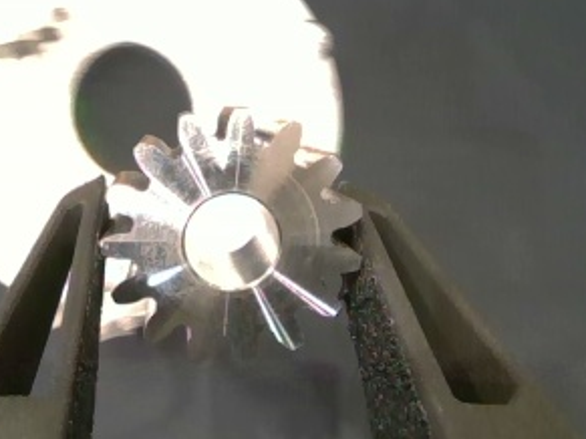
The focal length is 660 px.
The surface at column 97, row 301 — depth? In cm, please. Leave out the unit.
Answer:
9.8
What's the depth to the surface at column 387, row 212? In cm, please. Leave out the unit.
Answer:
11.5
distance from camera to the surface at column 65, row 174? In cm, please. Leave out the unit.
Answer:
21.1
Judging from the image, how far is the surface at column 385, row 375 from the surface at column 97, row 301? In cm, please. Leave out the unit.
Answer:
4.4
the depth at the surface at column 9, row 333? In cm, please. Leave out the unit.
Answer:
8.2
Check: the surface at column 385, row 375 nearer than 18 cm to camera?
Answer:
yes
